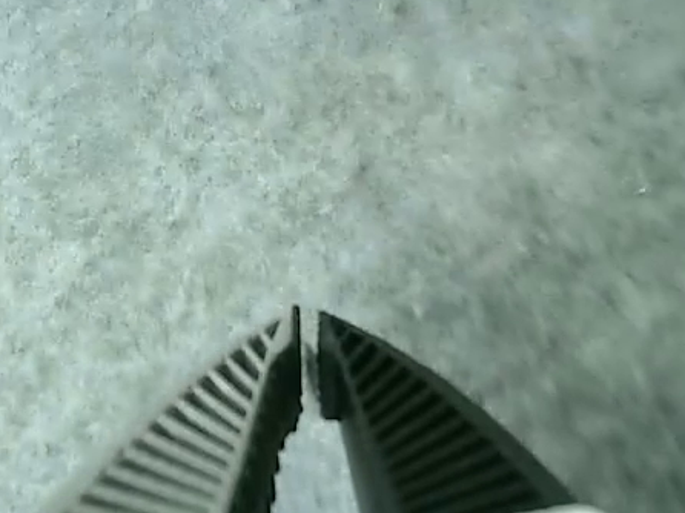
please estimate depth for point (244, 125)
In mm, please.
175 mm
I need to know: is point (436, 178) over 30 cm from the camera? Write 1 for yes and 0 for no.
0
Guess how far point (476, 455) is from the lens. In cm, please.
9.3 cm
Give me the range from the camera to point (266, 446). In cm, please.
10.3 cm
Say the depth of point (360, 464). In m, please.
0.097 m
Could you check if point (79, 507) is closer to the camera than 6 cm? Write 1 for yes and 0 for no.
0
